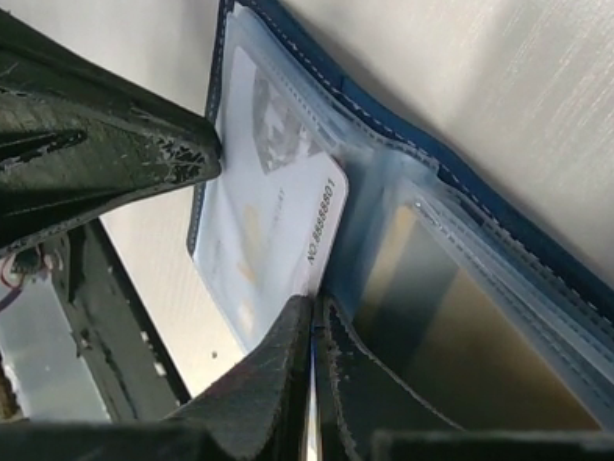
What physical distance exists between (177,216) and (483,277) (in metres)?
0.153

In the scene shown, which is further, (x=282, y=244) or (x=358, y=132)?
(x=282, y=244)

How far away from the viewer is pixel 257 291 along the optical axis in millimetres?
174

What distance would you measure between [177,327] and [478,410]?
0.177 metres

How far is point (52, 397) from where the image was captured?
564 mm

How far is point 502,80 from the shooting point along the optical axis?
10.1 centimetres

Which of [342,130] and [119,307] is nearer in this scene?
[342,130]

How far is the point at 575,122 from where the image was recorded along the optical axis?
0.092m

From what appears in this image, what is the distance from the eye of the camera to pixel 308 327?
12.1 centimetres

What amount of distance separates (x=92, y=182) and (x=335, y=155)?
0.245 ft

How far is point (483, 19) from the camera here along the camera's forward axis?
0.330 ft

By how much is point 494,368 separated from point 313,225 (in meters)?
0.051

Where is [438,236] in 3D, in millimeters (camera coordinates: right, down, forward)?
(24, 1, 112)

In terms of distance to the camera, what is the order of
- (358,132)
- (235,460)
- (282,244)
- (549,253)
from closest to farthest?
1. (235,460)
2. (549,253)
3. (358,132)
4. (282,244)

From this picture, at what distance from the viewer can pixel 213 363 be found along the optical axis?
0.797 feet

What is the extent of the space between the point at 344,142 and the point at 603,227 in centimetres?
5.3

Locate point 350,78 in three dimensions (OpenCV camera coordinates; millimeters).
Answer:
(10, -33, 131)

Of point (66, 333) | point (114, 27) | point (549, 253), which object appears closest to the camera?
point (549, 253)

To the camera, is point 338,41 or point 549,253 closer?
point 549,253

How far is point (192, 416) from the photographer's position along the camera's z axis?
7.9 centimetres

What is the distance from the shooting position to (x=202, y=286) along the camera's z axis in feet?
0.758

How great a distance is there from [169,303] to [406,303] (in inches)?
6.49

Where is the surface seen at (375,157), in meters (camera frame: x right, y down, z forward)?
(0.014, -0.015, 0.122)
